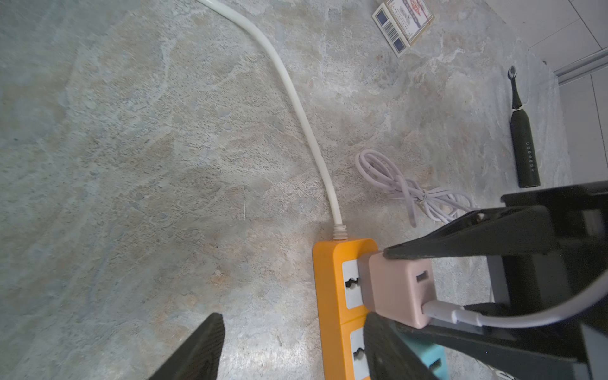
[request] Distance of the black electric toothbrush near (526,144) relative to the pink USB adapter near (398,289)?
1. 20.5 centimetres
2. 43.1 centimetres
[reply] 2.
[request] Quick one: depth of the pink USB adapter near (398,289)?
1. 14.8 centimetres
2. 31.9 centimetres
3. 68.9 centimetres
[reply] 1.
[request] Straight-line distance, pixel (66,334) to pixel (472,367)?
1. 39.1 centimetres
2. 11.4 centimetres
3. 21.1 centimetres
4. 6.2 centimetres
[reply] 1.
